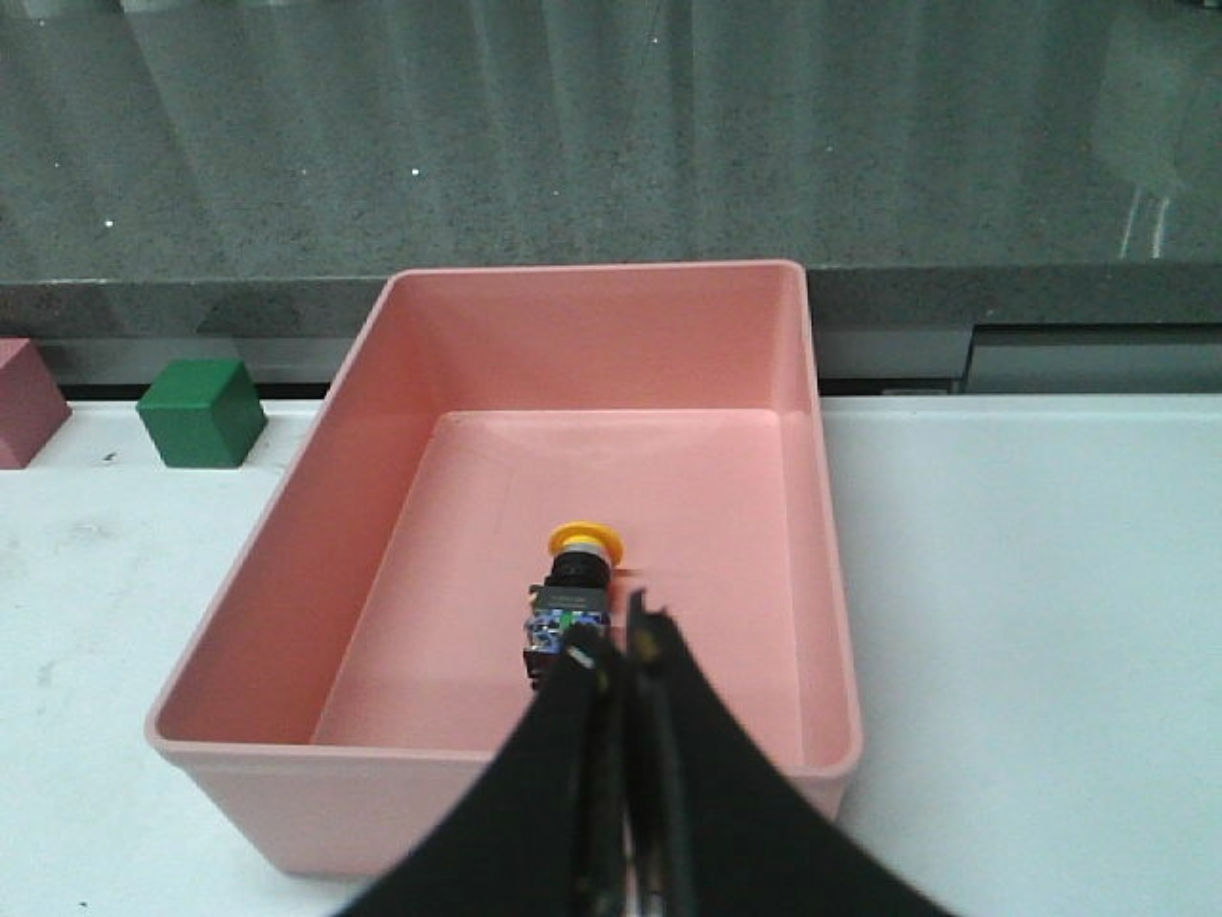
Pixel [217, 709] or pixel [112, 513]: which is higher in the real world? pixel [217, 709]
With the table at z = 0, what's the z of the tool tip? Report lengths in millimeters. approx. 271mm
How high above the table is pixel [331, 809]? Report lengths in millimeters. approx. 63mm
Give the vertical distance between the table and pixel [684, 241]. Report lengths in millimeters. approx. 92mm
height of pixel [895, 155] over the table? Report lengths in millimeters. approx. 92mm
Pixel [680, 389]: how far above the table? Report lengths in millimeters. approx. 19mm
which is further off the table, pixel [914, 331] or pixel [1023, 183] pixel [1023, 183]
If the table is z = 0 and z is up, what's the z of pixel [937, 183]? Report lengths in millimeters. approx. 93mm
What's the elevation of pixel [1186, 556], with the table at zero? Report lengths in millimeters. approx. 0mm
